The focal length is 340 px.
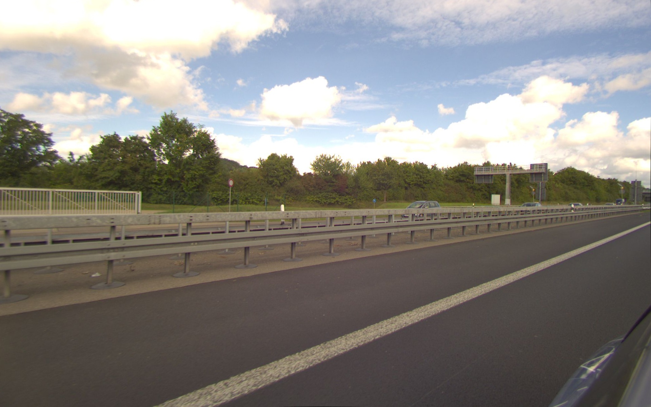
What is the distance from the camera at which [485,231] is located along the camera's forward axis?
1635 centimetres

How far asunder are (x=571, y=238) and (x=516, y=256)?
6447mm

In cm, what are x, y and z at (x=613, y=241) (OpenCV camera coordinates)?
(1093, 151, 1259)

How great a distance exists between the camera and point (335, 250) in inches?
377

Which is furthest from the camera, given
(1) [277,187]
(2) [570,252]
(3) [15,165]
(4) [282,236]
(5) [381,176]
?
(1) [277,187]

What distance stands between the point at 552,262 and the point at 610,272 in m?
1.19

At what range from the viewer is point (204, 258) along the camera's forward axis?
8856mm

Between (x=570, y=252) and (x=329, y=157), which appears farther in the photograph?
(x=329, y=157)

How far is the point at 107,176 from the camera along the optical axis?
128ft

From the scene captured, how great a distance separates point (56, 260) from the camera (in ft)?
16.5

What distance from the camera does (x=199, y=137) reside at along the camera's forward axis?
146ft

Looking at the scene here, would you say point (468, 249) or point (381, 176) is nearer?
point (468, 249)

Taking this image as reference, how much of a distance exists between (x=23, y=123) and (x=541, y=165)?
8082 cm

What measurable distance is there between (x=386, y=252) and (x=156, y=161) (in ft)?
134

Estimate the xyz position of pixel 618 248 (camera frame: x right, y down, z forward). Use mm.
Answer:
(9419, 1478, 10645)

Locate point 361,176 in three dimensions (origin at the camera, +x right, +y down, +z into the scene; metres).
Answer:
(9.51, -5.27, 79.39)

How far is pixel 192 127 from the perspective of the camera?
4556cm

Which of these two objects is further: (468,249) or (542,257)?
(468,249)

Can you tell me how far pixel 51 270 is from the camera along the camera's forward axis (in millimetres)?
7054

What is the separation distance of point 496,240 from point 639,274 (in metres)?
5.63

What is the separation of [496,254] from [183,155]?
40.5 metres

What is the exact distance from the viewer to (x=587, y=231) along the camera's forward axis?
54.7 ft

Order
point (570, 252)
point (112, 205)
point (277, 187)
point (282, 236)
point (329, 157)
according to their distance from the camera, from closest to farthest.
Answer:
point (282, 236)
point (570, 252)
point (112, 205)
point (277, 187)
point (329, 157)
